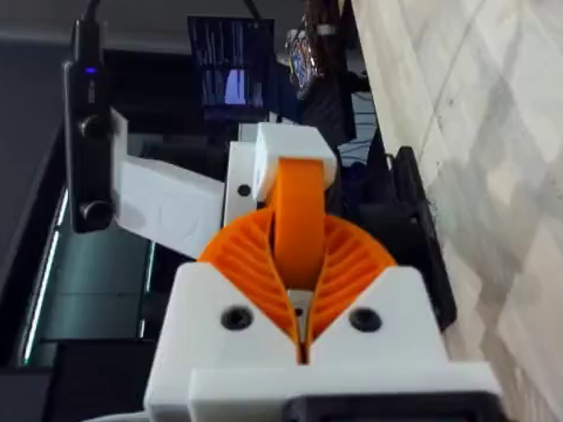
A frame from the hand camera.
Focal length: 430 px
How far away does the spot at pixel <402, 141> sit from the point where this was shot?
489 millimeters.
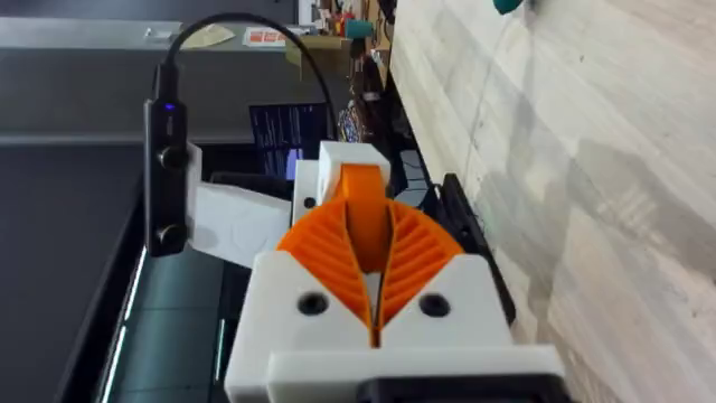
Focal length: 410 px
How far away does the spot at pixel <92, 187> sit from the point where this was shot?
2615 millimeters.
